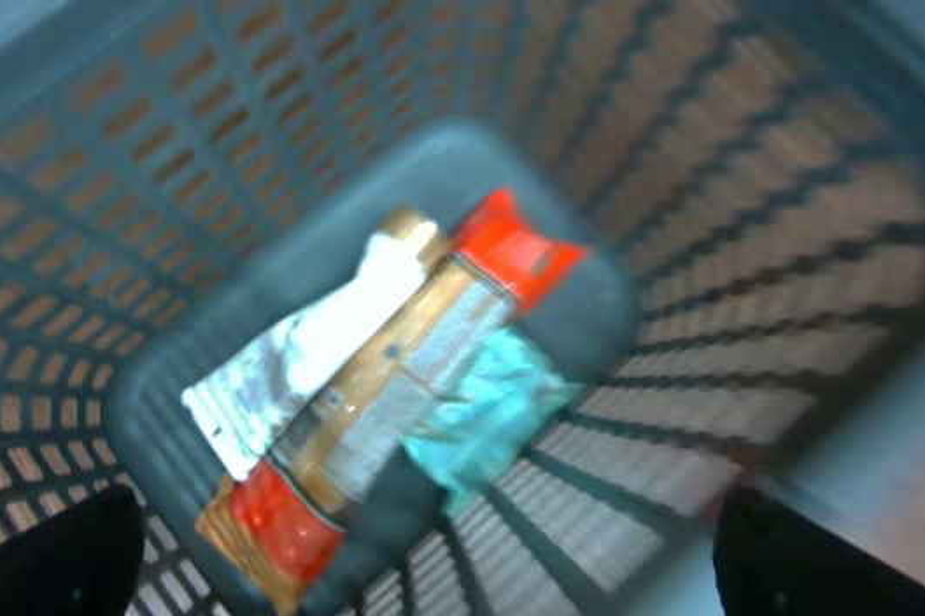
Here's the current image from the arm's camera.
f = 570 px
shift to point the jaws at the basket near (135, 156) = 13.4 centimeters left, 2.3 centimeters up
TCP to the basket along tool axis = 20.0 centimeters
